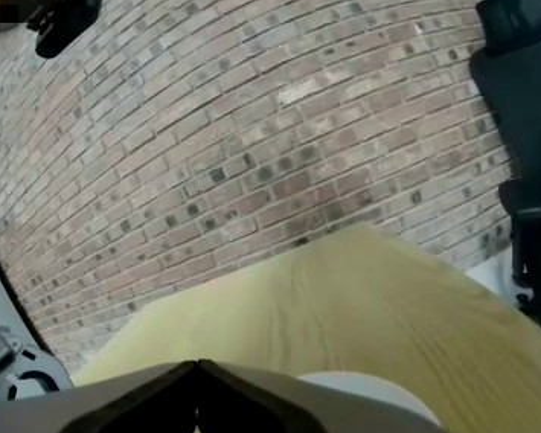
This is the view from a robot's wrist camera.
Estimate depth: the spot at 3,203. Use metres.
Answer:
Approx. 0.650 metres
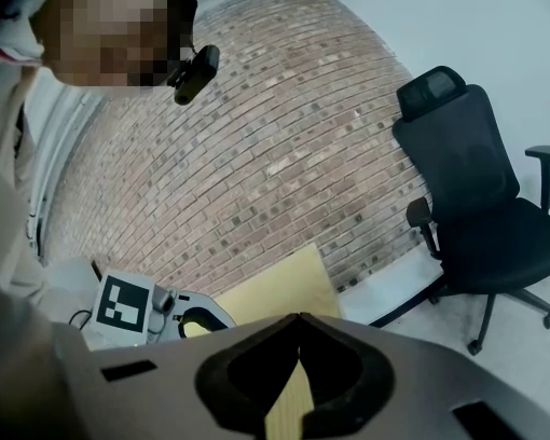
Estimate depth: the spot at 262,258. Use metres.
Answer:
Approx. 0.823 metres
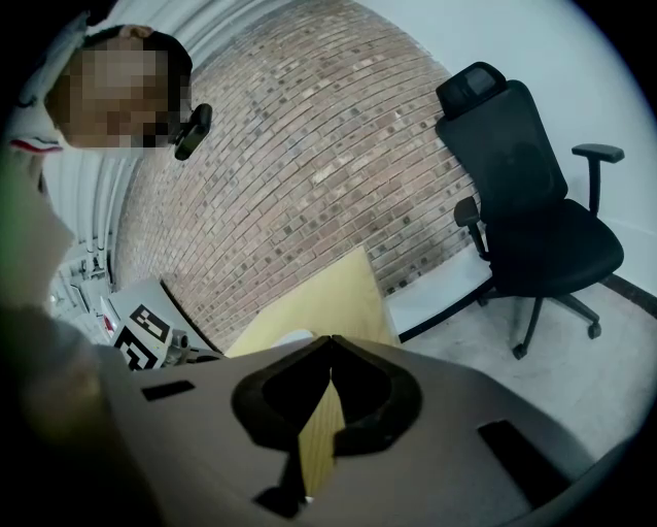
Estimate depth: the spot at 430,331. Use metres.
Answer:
Approx. 0.824 metres
